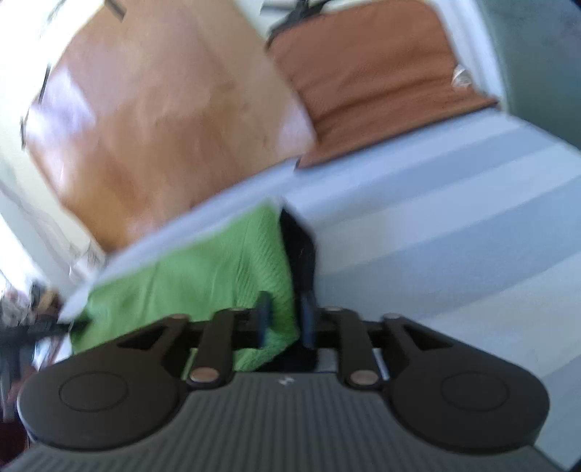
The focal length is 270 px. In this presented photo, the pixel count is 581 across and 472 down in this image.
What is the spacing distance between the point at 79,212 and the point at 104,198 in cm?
12.8

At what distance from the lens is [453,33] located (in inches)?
12.67

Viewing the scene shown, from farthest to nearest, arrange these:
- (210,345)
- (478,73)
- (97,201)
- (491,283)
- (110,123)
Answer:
(97,201)
(110,123)
(478,73)
(491,283)
(210,345)

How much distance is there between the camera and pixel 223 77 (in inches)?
16.60

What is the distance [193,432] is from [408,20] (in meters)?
0.559

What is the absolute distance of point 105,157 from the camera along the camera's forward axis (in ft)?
1.669

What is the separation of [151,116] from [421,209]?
519 millimetres

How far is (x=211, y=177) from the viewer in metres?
0.524

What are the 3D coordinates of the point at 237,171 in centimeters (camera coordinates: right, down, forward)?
(-10.3, -12.5, 51.0)

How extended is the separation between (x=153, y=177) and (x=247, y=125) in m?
0.246

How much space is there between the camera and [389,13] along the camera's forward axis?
1.088 feet

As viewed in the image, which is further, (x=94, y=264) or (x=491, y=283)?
(x=94, y=264)

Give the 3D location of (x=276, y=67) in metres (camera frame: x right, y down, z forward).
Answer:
(-0.025, -0.292, 0.406)

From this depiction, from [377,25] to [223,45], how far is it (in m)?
0.276

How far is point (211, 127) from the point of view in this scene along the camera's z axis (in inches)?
18.59

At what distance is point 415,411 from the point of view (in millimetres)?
43

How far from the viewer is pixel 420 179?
237 millimetres

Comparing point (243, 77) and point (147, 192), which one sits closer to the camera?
point (243, 77)

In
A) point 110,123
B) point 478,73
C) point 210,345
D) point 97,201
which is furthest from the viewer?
point 97,201

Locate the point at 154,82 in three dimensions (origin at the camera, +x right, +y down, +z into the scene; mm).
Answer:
(-270, -304, 423)

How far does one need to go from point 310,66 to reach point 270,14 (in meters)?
0.131

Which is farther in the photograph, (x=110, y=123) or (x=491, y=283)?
(x=110, y=123)

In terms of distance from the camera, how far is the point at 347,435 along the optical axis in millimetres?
39
